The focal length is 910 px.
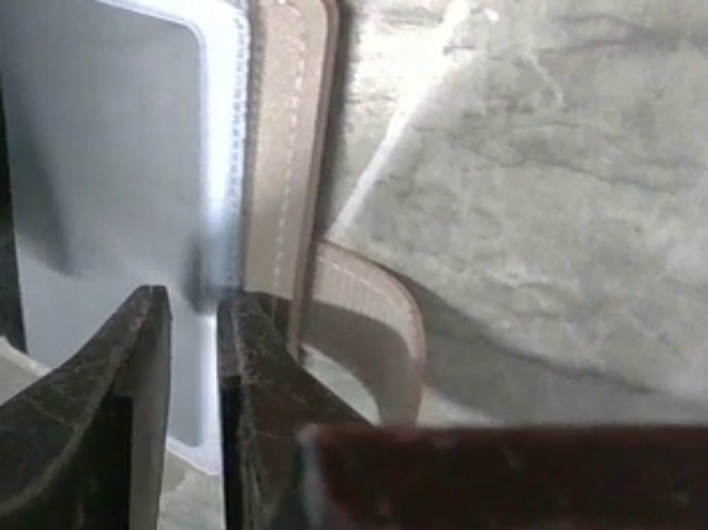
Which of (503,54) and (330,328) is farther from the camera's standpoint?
(330,328)

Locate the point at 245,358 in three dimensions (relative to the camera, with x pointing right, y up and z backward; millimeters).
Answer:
(-13, -11, -108)

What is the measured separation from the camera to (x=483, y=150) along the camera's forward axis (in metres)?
0.123

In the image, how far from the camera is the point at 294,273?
0.476 feet

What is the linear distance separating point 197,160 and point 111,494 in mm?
73

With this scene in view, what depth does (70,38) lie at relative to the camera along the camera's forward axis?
0.142 meters

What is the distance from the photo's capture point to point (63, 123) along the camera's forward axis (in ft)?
0.499

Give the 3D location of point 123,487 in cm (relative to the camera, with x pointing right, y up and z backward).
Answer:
(-2.2, -2.2, -8.8)

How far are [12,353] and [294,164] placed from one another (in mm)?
104

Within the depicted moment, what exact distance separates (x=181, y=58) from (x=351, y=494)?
11.1 cm

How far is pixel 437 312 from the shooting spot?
14.0 cm

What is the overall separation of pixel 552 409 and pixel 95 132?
85 mm

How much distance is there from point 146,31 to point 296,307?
0.050 metres

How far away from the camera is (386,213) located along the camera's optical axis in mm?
135

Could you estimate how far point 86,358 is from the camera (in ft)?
0.350

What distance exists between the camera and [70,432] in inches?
3.31

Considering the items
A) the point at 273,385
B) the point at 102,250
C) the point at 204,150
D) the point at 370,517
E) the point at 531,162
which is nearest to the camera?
the point at 370,517

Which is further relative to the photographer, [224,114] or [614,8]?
[224,114]

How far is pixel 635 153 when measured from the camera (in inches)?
4.48

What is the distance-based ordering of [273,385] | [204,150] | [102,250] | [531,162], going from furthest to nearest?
1. [102,250]
2. [204,150]
3. [531,162]
4. [273,385]

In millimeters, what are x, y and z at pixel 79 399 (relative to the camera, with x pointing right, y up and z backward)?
(-29, -14, -93)

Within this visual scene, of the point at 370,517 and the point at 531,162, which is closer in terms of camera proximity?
the point at 370,517
